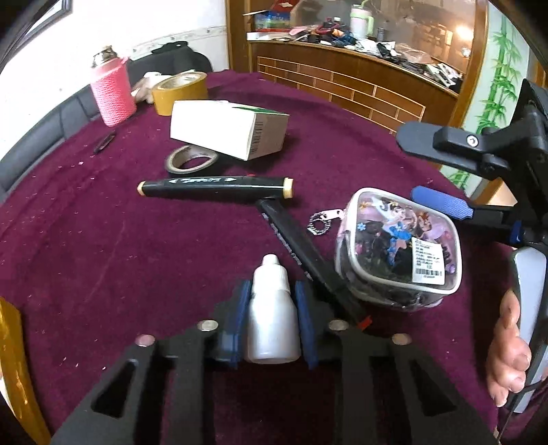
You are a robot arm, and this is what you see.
yellow tape roll pixel - <180, 91>
depth order the small white dropper bottle near <272, 322> vs the spot at pixel <401, 99> - farther - the spot at pixel <401, 99>
the spot at pixel <400, 330> observed depth - 4.3 in
the maroon tablecloth near <103, 240> camera depth - 5.8 in
